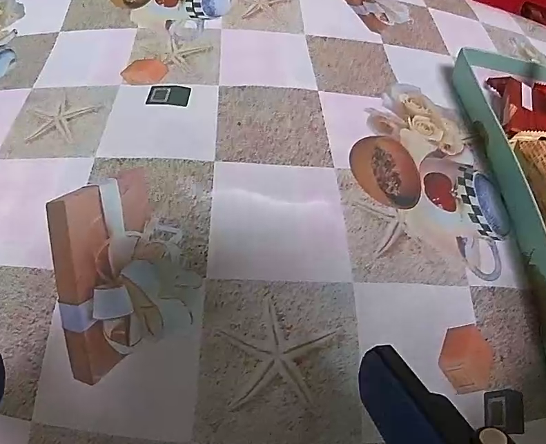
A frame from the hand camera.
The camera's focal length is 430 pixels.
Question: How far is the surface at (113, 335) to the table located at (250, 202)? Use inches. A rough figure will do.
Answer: 3 inches.

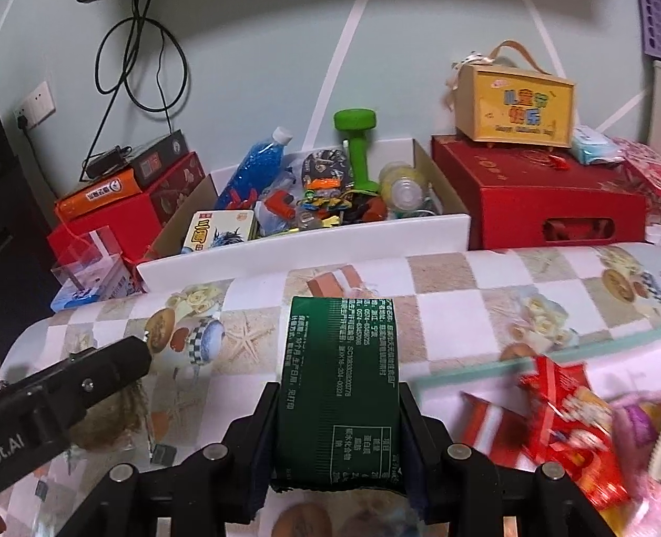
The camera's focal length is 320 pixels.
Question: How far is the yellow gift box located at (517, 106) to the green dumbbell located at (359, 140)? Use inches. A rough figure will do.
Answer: 11 inches.

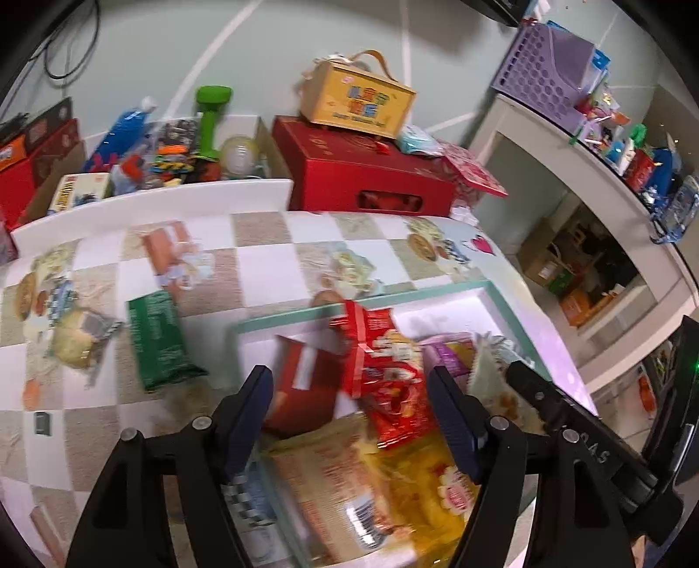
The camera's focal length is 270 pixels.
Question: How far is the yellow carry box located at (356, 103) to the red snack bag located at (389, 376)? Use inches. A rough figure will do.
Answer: 20 inches.

